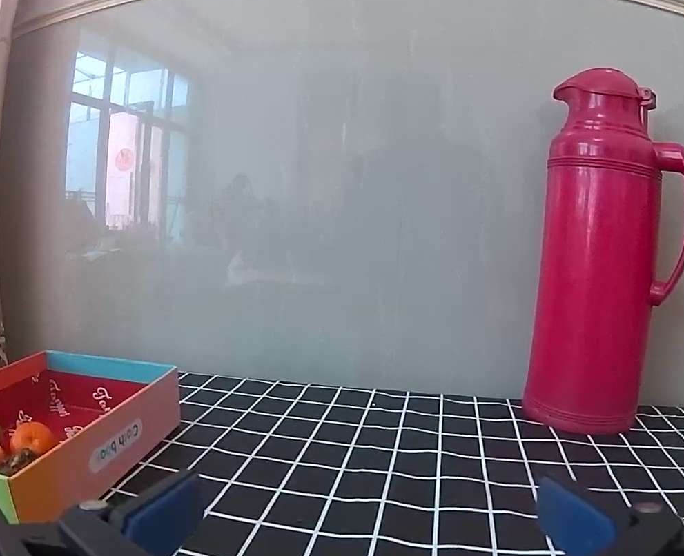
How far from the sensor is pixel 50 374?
471mm

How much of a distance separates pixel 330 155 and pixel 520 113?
23.2 centimetres

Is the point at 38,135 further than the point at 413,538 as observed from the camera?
Yes

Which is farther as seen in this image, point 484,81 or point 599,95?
point 484,81

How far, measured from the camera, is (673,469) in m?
0.371

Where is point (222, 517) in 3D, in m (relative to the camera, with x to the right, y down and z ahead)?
(-0.082, 0.157, 0.309)

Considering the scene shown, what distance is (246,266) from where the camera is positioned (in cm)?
63.6

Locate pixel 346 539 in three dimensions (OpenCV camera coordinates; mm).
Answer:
(2, 162, 291)

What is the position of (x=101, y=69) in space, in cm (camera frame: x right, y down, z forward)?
(-35.2, -31.8, 65.4)

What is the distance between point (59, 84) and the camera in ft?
2.192

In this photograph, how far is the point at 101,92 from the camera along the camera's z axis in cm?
65.7

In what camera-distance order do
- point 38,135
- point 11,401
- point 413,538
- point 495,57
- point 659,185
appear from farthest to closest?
point 38,135, point 495,57, point 659,185, point 11,401, point 413,538

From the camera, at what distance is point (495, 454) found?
418 mm

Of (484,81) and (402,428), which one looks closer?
(402,428)

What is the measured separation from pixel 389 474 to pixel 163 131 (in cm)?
52.1

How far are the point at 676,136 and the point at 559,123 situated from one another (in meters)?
0.160

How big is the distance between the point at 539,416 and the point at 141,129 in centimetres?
61.4

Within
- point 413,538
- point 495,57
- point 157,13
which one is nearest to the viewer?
point 413,538

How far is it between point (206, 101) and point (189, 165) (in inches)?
3.44

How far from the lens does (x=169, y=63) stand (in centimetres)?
63.6

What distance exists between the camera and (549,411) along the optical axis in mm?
486

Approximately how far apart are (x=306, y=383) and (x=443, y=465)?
27.1 cm

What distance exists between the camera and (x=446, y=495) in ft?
1.143
